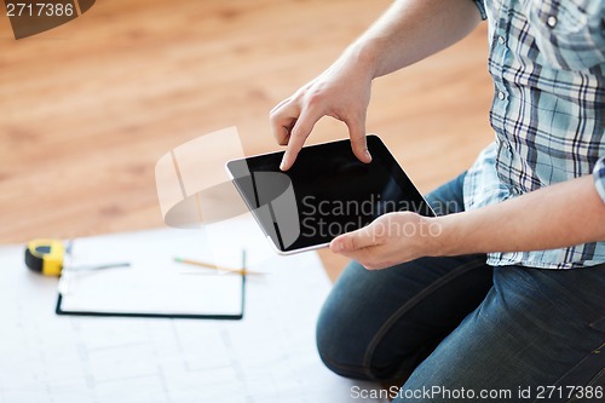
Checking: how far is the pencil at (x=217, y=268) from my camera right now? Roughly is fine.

2.5 m

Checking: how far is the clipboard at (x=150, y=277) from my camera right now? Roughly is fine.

2.4 m

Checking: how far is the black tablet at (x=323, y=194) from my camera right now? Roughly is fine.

2.1 m

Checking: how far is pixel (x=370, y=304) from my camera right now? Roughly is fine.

2.2 m

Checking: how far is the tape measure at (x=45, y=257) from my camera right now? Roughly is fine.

2.4 m

